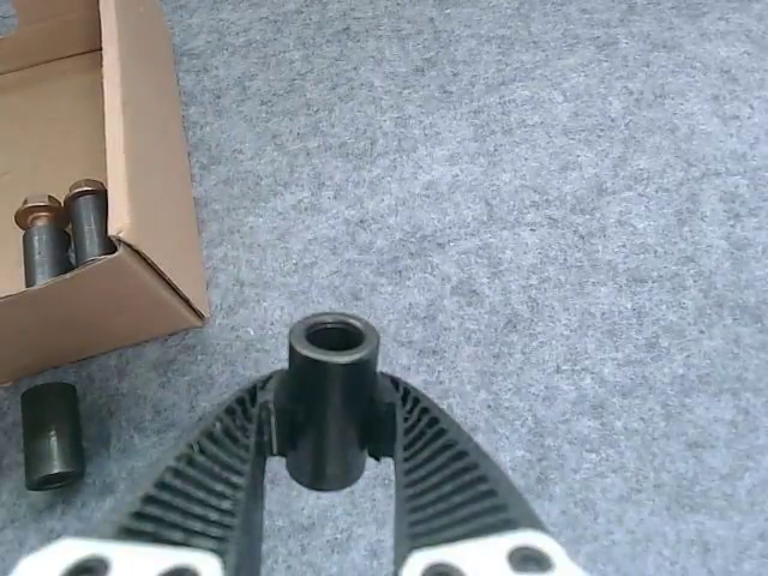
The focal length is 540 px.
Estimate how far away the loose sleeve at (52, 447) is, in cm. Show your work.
Real span ≈ 3.7 cm
Edges: (47, 383), (56, 488)
Span in pixels = √((56 - 47)² + (488 - 383)²) = 105 px
Depth = focal length × real span / span in pixels = 540 × 3.7 / 105 = 19.0 cm
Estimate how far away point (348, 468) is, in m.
0.121
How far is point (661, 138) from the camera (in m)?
0.245
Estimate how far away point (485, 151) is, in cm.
25.1
